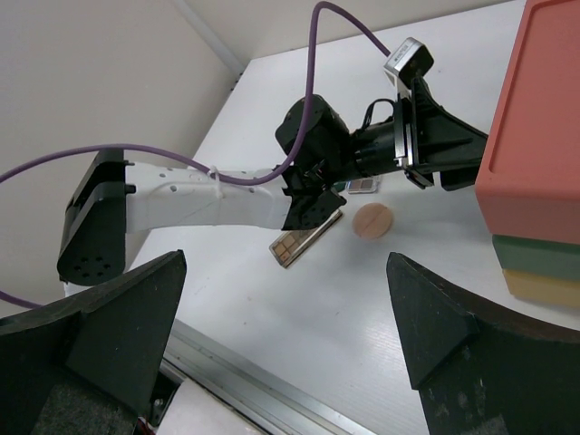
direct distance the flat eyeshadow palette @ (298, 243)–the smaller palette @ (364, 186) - 139 mm
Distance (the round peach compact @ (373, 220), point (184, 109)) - 670 mm
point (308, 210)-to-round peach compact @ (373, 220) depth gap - 90 mm
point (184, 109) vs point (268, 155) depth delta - 208 mm
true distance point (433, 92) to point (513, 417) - 602 mm
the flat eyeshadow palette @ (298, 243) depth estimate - 576 mm
